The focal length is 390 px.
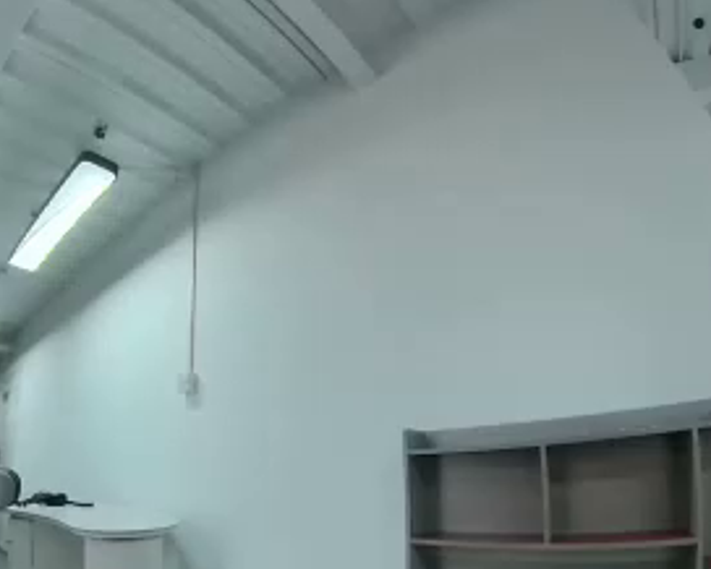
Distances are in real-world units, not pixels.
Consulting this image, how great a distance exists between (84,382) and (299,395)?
183.1 cm

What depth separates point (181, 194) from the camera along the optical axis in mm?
2128

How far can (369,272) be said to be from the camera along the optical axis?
130.5cm

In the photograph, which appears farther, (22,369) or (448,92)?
(22,369)

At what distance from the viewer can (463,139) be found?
1.307 metres

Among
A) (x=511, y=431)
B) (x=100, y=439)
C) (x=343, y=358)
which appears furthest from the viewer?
(x=100, y=439)

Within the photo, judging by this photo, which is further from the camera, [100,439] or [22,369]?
[22,369]

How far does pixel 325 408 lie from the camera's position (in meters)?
1.203

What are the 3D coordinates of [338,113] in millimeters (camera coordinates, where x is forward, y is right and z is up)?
(1649, -48, 692)

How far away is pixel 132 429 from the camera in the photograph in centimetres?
170.1

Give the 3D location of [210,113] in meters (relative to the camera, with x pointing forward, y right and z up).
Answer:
(1.920, -0.671, 0.886)

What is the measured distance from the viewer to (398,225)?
131.3cm

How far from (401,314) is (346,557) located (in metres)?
0.736

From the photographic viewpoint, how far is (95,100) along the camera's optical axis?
1654 millimetres

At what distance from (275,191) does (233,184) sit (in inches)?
12.49

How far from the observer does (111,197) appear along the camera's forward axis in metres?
2.224

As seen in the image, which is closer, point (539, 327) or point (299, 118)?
point (539, 327)

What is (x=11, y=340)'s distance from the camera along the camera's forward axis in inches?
138.44

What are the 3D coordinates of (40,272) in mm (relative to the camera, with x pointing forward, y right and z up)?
(2696, -2555, 259)

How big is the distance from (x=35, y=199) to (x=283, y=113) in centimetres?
163.5

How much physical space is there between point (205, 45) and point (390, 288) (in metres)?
1.319

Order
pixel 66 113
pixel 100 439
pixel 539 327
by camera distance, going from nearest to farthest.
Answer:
pixel 539 327 < pixel 66 113 < pixel 100 439

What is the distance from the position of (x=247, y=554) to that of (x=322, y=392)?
0.651 m
